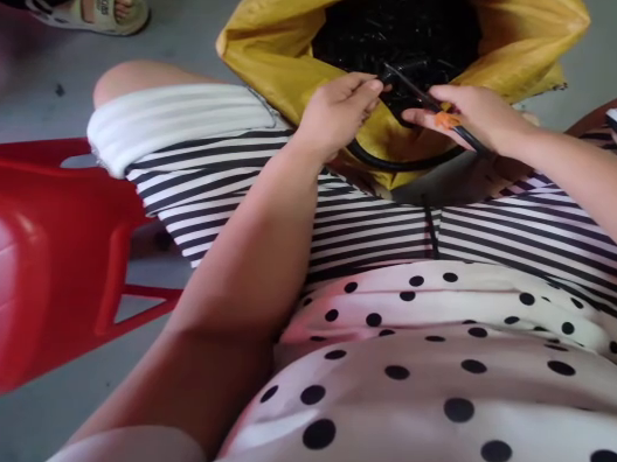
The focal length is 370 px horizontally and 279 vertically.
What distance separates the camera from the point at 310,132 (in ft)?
1.106

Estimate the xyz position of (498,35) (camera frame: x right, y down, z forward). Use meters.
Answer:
(0.293, -0.404, 0.472)

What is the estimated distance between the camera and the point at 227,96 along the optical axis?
0.373 m

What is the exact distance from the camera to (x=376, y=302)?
0.301m

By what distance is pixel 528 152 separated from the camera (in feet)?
0.924

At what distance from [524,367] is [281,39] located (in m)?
0.531

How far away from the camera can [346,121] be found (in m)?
0.332

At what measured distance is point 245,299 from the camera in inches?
13.03

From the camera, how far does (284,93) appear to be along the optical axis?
442 millimetres

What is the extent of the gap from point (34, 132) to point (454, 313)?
3.366 ft

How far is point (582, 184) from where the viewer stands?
0.256 m

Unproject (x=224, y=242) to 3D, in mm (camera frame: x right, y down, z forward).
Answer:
(-64, 9, 336)

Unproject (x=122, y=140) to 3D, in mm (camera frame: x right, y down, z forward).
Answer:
(-171, -116, 385)

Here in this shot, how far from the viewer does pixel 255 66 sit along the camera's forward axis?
1.396 feet

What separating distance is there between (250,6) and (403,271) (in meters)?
0.419

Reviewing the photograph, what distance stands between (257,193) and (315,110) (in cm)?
11.5

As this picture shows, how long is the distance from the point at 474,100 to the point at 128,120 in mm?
323

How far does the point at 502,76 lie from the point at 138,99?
0.390 meters
